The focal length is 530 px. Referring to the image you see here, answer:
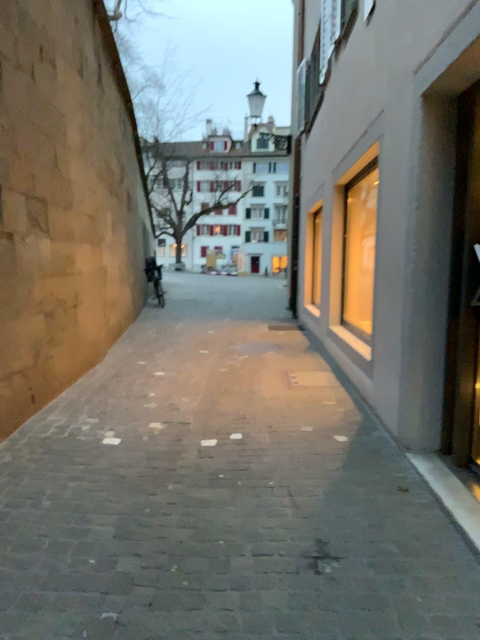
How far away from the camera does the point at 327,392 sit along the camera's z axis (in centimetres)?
459

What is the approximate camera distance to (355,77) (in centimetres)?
465

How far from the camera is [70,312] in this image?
4789 mm

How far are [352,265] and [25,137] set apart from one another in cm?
267

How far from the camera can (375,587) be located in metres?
1.95

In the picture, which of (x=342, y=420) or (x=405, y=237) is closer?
(x=405, y=237)

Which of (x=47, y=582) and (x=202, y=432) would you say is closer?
(x=47, y=582)

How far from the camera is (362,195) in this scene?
4.11 metres

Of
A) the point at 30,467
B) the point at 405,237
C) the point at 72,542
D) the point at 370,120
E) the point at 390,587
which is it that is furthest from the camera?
the point at 370,120

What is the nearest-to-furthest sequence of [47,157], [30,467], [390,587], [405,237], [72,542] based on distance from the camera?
[390,587] → [72,542] → [30,467] → [405,237] → [47,157]

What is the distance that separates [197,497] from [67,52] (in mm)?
4251

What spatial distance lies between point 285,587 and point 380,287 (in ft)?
6.46

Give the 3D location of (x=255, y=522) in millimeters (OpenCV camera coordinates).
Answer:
(73, 956, 2436)

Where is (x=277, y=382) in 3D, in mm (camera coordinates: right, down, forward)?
(357, 644, 4949)

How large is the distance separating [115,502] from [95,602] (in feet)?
2.43

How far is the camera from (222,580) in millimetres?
2016

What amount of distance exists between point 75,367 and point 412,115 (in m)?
3.50

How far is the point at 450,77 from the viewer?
2.73 meters

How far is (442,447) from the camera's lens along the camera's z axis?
307 cm

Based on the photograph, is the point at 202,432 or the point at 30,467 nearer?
the point at 30,467

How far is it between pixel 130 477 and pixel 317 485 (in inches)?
40.0

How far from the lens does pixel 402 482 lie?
2.81 meters

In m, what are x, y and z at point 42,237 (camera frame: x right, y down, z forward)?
(-1.53, -0.59, 4.16)
